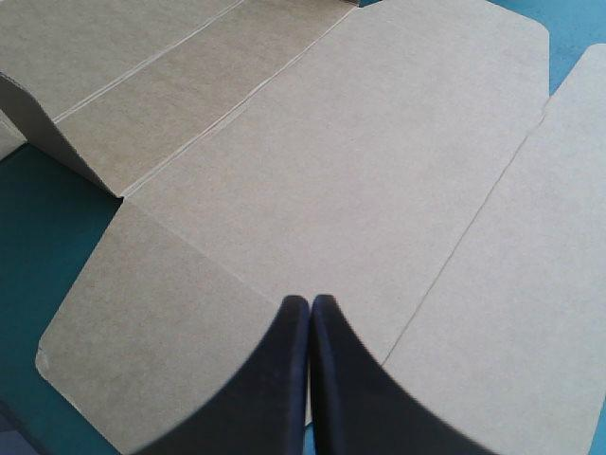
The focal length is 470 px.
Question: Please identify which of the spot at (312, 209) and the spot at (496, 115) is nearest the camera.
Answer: The spot at (312, 209)

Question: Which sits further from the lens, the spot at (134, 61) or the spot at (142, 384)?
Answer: The spot at (134, 61)

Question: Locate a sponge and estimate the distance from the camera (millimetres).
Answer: Sponge not found

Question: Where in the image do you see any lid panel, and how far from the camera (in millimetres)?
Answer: (331, 161), 327 mm

